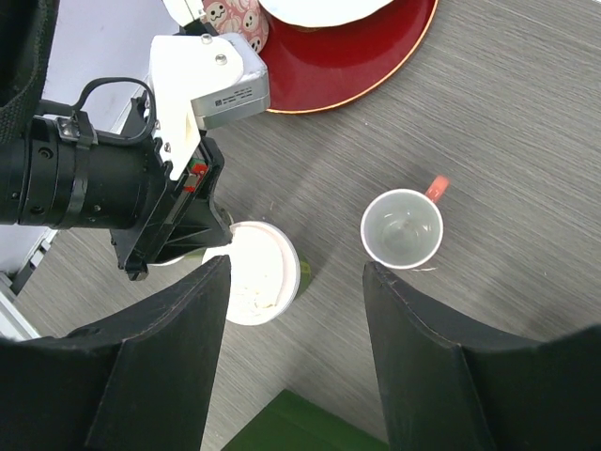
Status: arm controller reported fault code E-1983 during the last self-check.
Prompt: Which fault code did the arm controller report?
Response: Fault code E-1983

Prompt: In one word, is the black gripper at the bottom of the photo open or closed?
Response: Open

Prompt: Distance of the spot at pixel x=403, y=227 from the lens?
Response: Approx. 39.2 cm

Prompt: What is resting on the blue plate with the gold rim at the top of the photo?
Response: The gold-rimmed plate is red, not blue; a white dish is on it.

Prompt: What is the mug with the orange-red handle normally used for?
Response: It is normally used for holding drinks.

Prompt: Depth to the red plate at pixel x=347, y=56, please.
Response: Approx. 43.4 cm

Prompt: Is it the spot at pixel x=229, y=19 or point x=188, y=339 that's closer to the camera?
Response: Point x=188, y=339

